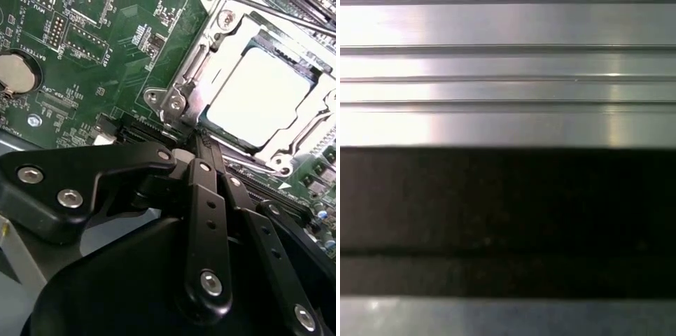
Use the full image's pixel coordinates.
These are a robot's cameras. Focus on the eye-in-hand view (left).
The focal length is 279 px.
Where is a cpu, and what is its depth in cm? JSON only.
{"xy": [259, 95], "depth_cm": 14.2}
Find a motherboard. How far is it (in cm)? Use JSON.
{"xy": [98, 64], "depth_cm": 14.3}
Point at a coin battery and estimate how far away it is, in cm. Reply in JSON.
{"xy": [16, 72], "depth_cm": 13.9}
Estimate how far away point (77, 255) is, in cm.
7.3
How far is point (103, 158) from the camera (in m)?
0.095
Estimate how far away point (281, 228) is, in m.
0.111
